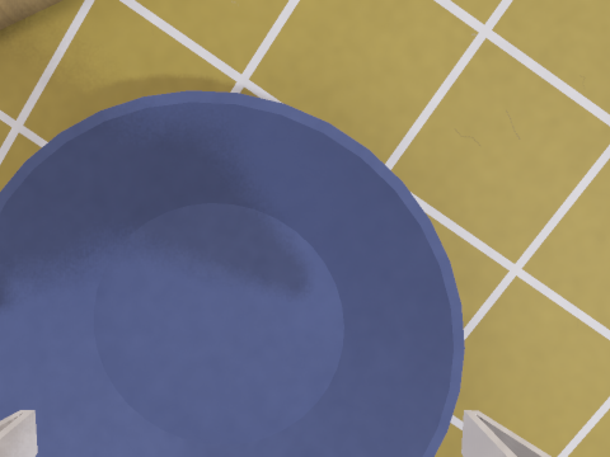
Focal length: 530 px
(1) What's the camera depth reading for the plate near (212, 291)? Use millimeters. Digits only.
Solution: 168
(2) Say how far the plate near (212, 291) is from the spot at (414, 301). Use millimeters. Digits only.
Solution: 62
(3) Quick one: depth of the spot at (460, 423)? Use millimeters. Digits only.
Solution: 178
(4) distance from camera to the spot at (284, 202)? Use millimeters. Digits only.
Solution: 160
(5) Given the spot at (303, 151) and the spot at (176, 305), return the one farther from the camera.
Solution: spot at (176, 305)
